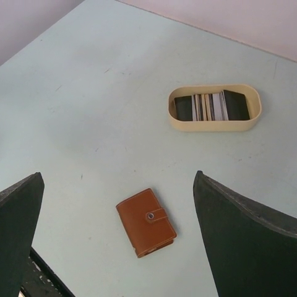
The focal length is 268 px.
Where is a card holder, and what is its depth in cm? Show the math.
Location: (145, 221)
Endpoints: (133, 195), (158, 249)
Size in pixels = √((158 − 133)² + (249 − 195)²) = 60 px
Real size ≈ 10.6 cm
Depth = focal length × real size / size in pixels = 268 × 10.6 / 60 = 47.3 cm
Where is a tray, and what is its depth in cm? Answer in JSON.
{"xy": [214, 125], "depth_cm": 55.3}
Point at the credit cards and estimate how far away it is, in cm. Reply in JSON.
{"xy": [210, 107], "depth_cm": 57.6}
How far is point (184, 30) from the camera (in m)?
0.761
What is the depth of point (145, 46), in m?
0.757
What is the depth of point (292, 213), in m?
0.464
